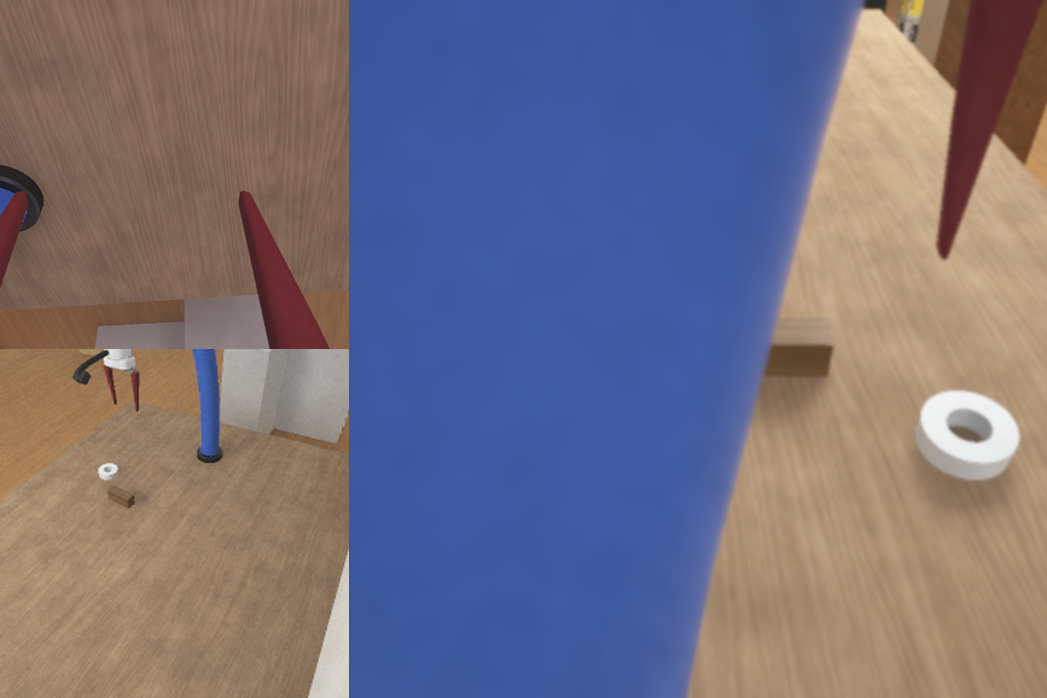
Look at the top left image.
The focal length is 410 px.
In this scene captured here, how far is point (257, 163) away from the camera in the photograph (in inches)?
16.81

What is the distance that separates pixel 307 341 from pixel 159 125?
11.86 inches

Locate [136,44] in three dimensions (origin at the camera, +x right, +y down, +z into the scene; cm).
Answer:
(-3.2, -11.1, 34.5)

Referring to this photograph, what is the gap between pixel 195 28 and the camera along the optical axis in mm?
336

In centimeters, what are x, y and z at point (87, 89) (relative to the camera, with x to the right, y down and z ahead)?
(-8.0, -7.9, 37.3)

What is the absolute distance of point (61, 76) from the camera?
1.197ft

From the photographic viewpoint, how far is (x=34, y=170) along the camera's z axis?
1.432 ft

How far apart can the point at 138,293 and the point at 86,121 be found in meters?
0.29

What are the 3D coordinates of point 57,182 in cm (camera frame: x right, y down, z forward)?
(-13.0, 0.8, 44.7)

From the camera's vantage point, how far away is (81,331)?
187.2 cm

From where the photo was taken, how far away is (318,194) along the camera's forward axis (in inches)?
17.87

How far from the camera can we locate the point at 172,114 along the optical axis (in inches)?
15.33

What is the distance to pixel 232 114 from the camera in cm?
38.9

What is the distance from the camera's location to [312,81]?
0.37 meters

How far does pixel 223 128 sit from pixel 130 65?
0.355ft

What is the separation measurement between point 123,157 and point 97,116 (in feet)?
0.18
